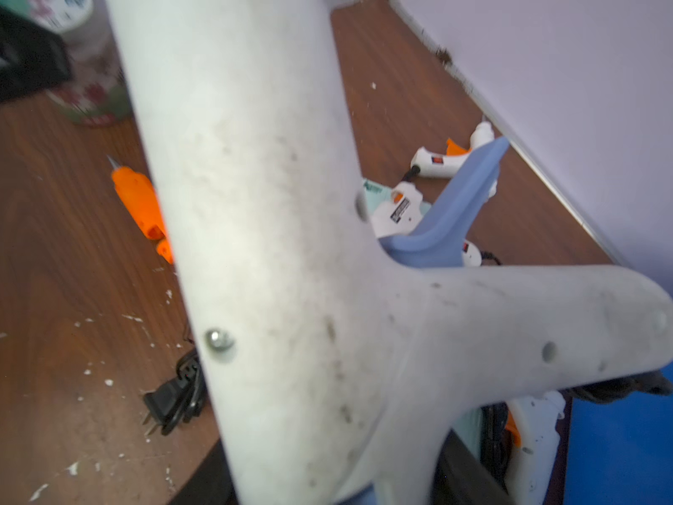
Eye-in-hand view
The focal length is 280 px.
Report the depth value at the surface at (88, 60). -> ~0.252 m
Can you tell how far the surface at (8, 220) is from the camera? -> ~0.252 m
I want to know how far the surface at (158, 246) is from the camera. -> ~0.251 m
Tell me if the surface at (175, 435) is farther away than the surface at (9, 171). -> no
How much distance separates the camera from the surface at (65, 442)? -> ~0.203 m
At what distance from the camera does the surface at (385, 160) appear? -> ~0.389 m
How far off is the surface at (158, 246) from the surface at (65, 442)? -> ~0.151 m
